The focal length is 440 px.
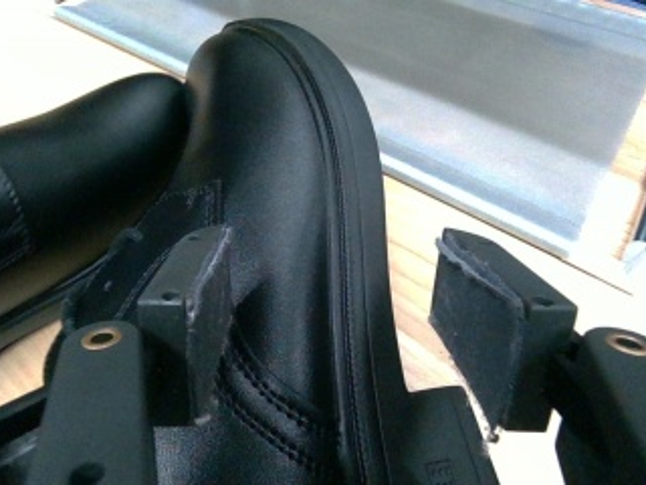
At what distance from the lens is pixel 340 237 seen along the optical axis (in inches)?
4.81

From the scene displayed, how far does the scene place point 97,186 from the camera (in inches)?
7.53

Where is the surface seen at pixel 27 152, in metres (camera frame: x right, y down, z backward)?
(-0.124, -0.038, -0.175)

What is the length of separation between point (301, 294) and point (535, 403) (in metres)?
0.056

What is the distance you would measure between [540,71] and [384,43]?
116mm

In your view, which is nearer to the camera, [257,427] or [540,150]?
[257,427]

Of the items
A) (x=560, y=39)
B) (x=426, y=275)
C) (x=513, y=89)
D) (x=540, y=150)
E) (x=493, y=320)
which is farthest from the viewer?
(x=560, y=39)

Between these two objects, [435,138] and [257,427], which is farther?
[435,138]

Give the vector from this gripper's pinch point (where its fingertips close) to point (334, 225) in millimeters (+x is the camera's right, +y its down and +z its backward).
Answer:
(3, -11, -12)

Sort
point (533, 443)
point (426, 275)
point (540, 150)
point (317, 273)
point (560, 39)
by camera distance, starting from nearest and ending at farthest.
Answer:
point (317, 273), point (533, 443), point (426, 275), point (540, 150), point (560, 39)

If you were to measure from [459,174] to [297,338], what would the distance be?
0.194m

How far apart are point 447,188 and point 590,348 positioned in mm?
195

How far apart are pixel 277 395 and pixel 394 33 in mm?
337

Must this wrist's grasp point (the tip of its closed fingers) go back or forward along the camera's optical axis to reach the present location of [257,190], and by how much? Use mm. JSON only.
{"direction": "forward", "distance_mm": 29}

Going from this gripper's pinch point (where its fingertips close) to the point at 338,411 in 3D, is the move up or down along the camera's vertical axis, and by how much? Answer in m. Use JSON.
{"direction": "down", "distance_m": 0.029}

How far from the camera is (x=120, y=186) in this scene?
20.0cm

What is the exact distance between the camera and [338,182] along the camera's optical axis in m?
0.135

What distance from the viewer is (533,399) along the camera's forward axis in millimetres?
76

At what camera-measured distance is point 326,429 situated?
0.092 m

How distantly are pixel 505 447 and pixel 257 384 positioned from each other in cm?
13.1

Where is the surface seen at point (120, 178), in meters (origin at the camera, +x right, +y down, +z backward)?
(-0.095, -0.030, -0.199)

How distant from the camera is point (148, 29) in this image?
34.7cm

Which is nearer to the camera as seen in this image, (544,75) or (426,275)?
(426,275)

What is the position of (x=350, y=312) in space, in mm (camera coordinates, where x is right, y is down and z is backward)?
(6, 17, -105)

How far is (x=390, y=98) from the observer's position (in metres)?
0.306

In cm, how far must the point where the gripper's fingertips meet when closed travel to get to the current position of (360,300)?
1.2

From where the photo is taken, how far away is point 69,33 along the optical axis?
34.3 cm
